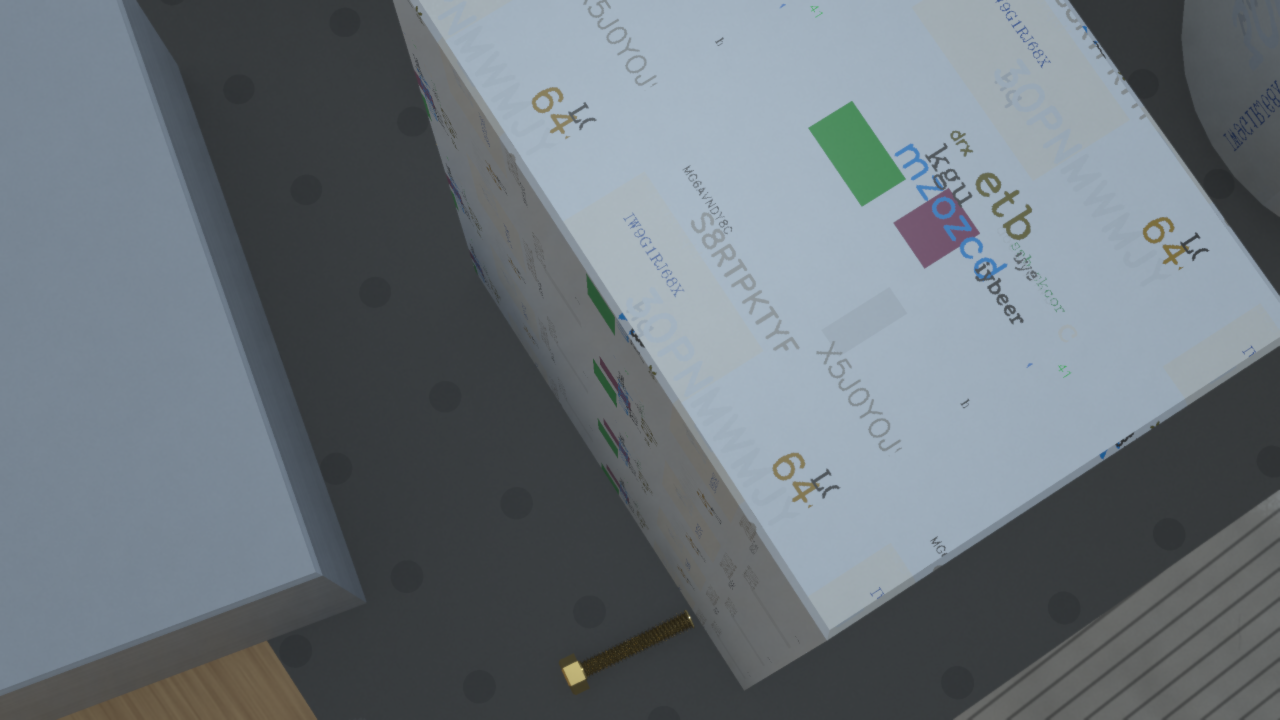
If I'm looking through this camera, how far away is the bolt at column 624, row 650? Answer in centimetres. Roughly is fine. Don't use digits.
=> thirty-nine centimetres
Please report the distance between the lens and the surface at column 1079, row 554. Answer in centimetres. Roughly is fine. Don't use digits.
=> thirty-nine centimetres
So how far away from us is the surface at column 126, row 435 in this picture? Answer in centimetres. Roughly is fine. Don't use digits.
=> thirty-four centimetres
